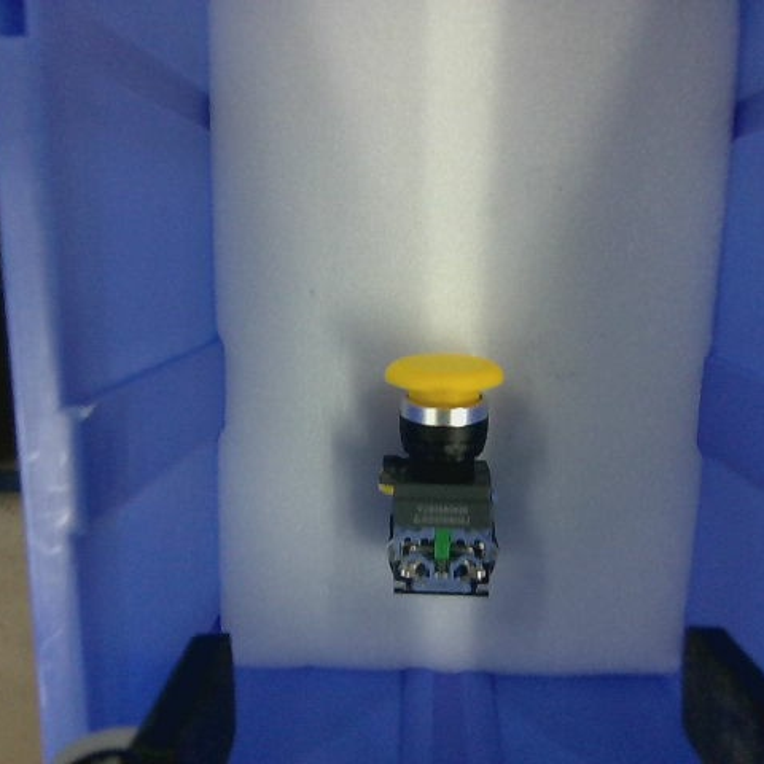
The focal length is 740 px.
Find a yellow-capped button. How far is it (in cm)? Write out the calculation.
Position in the image: (440, 381)
Endpoints: (385, 380), (502, 380)
Size in the image = 502 - 385 = 117 px
Actual size ≈ 3.9 cm
Distance from the camera = focal length · actual size / size in the image = 740 · 3.9 / 117 = 24.7 cm
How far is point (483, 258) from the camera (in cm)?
25.7
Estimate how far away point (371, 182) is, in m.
0.254
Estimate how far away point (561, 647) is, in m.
0.282
